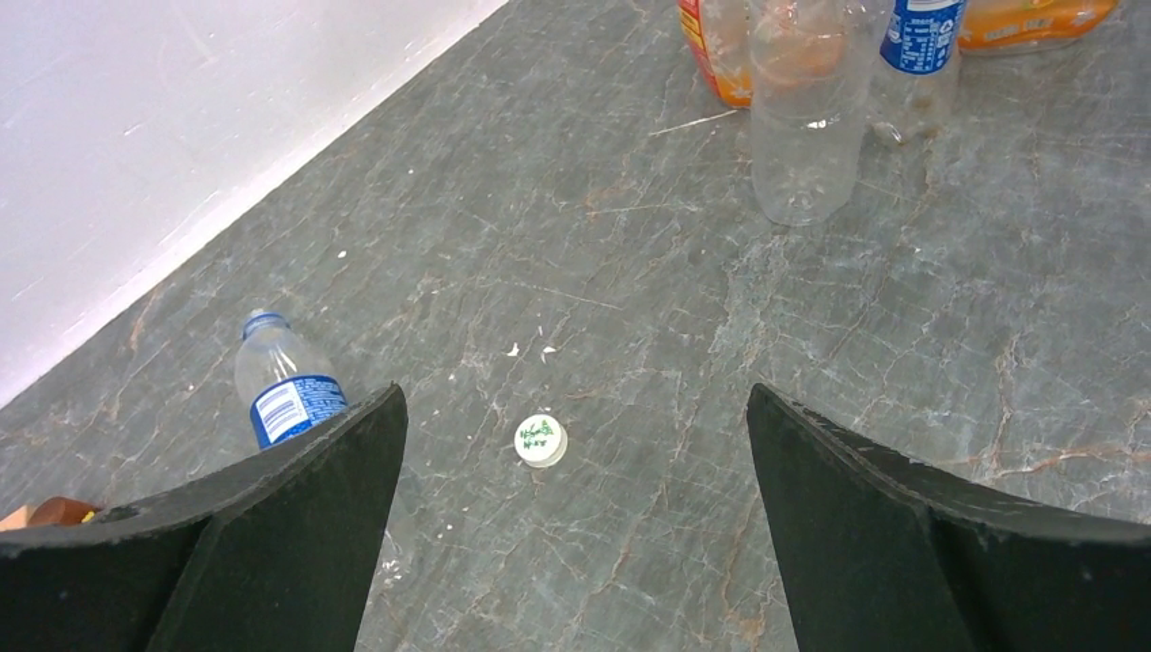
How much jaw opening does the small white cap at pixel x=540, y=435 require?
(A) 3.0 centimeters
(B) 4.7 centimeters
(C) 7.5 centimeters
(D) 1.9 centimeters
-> A
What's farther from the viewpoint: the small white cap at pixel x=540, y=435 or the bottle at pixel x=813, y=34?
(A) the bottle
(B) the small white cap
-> B
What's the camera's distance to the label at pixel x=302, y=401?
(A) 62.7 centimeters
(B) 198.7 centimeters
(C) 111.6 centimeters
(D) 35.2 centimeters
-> D
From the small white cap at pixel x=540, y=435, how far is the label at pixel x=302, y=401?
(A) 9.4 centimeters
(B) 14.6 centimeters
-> B
